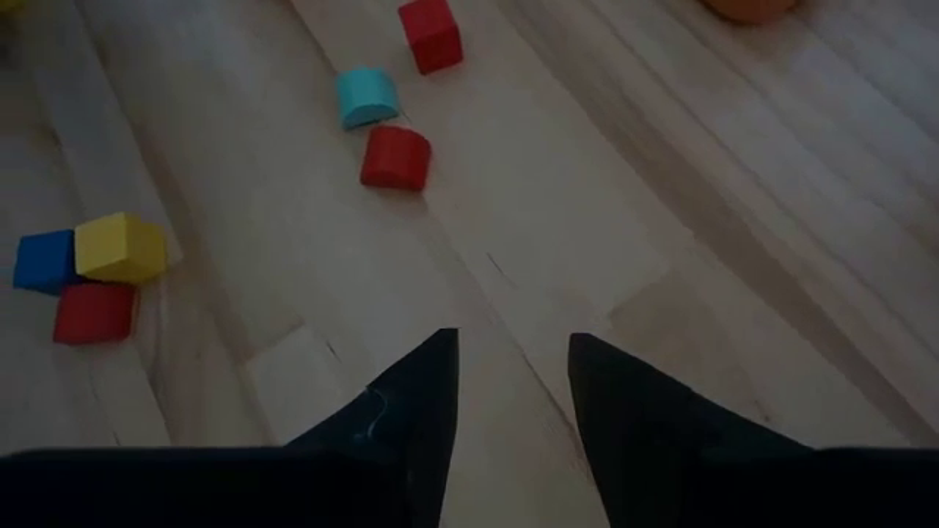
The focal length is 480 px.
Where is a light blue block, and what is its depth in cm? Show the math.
Pixel: (363, 85)
Opposite edges: (339, 101), (395, 90)
Apparent size = √((395 − 339)² + (101 − 90)²) = 57 px
Actual size ≈ 3.5 cm
Depth = focal length × actual size / apparent size = 480 × 3.5 / 57 = 29.5 cm
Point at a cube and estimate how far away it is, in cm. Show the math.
Pixel: (44, 272)
Opposite edges: (40, 233), (48, 294)
Apparent size = √((48 − 40)² + (294 − 233)²) = 62 px
Actual size ≈ 3.5 cm
Depth = focal length × actual size / apparent size = 480 × 3.5 / 62 = 27.1 cm
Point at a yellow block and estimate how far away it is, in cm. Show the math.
Pixel: (119, 242)
Opposite edges: (121, 213), (121, 282)
Apparent size = 282 − 213 = 69 px
Actual size ≈ 4.0 cm
Depth = focal length × actual size / apparent size = 480 × 4.0 / 69 = 27.8 cm
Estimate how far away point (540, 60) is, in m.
0.30
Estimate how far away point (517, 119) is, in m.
0.29
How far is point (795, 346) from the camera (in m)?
0.24
